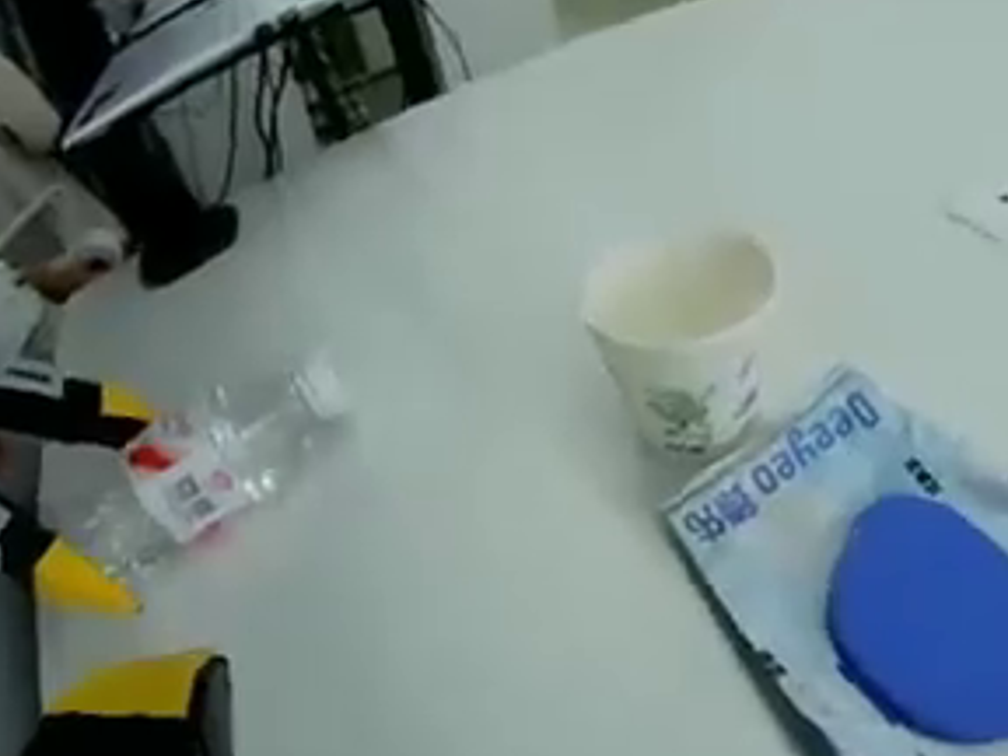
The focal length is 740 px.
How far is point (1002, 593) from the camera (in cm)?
21.7
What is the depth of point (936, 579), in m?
0.23
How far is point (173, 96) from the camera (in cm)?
49.8
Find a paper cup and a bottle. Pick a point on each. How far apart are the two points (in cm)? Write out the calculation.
Paper cup: pixel (670, 309), depth ~ 29.1 cm
Bottle: pixel (218, 456), depth ~ 29.9 cm
Offset in the image plane ~ 21.2 cm
Depth offset = 29.9 - 29.1 = 0.8 cm
Distance = sqrt(offset in the image plane**2 + depth offset**2) = sqrt(21.2**2 + 0.8**2) = 21.2 cm
